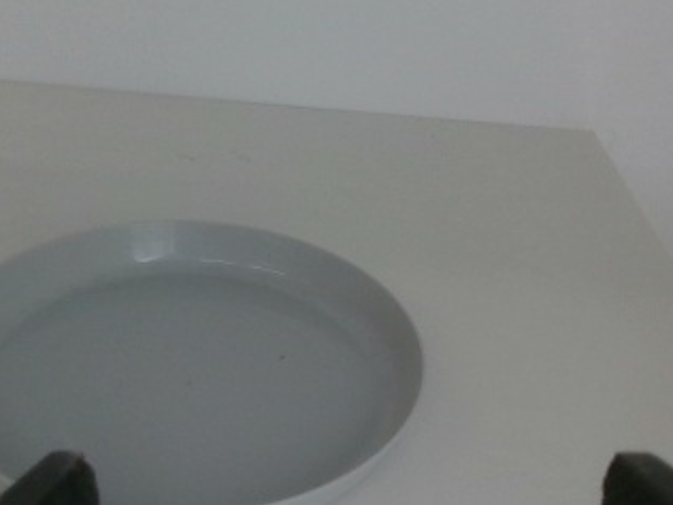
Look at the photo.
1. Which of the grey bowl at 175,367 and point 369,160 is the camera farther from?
Point 369,160.
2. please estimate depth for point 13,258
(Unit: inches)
Roughly 16.5 inches.
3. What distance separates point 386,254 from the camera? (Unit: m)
Roughly 0.493 meters.
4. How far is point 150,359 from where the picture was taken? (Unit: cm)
Roughly 39.6 centimeters.
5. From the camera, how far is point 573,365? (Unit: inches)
Roughly 16.7 inches.
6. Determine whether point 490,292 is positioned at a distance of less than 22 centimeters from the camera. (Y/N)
N.
